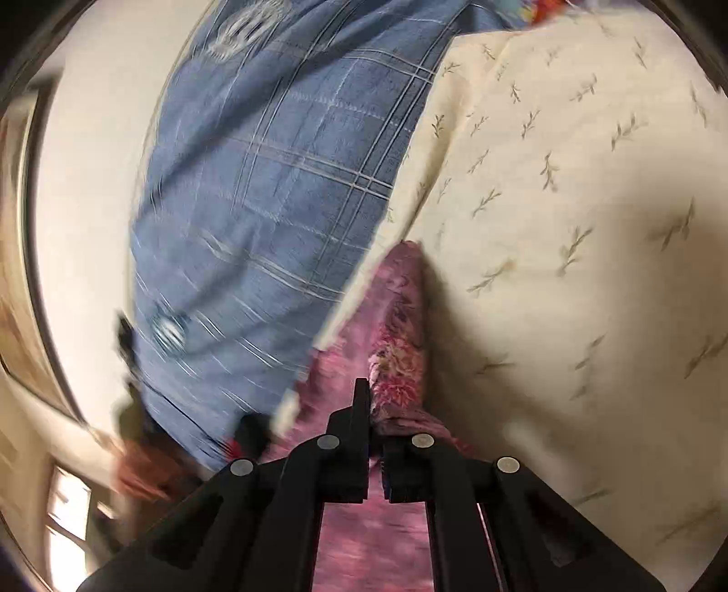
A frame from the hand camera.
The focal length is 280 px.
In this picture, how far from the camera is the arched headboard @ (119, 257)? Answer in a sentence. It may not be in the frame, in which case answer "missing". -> missing
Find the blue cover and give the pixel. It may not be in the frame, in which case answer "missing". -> (273, 182)
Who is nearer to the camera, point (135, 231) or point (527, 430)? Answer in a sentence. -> It's point (527, 430).
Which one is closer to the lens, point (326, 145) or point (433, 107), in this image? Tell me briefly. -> Point (433, 107), I think.
